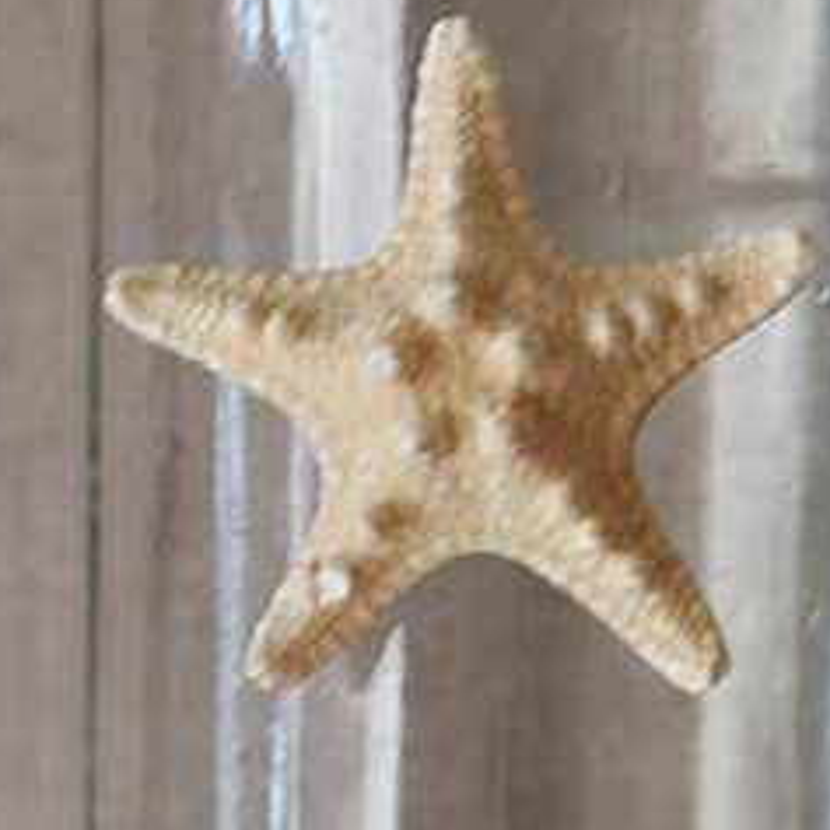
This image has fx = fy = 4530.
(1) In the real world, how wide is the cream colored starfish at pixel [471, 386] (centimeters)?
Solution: 5.7 cm
